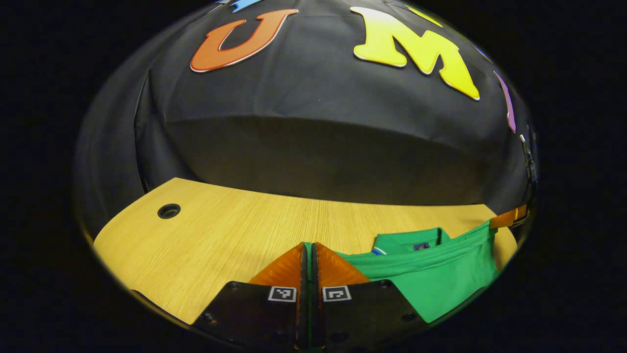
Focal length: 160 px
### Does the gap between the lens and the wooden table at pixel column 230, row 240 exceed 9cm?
Yep.

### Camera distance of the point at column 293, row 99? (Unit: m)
The camera is 0.242m from the point at column 293, row 99.

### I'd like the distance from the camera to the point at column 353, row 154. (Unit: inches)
10.8in from the camera.

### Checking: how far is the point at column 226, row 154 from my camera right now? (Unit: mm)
Looks like 298mm.

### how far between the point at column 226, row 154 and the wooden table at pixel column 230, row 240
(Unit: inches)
About 8.1in.

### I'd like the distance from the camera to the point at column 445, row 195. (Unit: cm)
Its depth is about 30.1cm.

